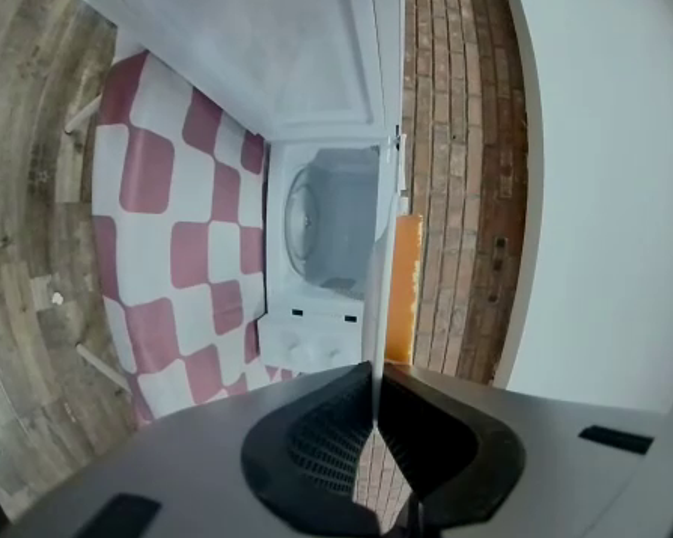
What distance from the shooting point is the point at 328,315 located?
0.42m

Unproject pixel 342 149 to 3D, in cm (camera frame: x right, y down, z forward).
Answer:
(0.8, -26.6, 47.0)

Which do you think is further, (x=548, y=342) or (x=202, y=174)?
(x=548, y=342)

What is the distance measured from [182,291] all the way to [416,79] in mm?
874

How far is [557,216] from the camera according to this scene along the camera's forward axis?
1.469 feet

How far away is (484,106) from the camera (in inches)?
21.60

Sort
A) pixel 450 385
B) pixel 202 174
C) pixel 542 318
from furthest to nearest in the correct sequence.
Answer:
pixel 542 318 → pixel 202 174 → pixel 450 385

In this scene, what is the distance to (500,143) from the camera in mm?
561

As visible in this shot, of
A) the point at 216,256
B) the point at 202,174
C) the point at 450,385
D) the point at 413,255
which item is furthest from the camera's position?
the point at 216,256

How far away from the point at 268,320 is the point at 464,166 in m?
0.71

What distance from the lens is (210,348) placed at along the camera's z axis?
12.93 inches

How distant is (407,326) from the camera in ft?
0.34

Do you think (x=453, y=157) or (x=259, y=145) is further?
(x=453, y=157)

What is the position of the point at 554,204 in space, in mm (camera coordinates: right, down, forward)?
(603, -173, 444)

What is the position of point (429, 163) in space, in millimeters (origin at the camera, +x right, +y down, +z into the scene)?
(293, -338, 637)

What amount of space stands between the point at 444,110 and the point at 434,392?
0.83m

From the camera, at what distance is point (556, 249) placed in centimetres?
46.6

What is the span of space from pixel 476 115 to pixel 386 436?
34.17 inches

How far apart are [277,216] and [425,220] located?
1.560ft

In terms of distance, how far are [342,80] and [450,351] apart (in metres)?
0.84

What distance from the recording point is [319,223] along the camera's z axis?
1.979 ft

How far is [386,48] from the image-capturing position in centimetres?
15.3

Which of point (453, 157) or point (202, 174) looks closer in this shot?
point (202, 174)
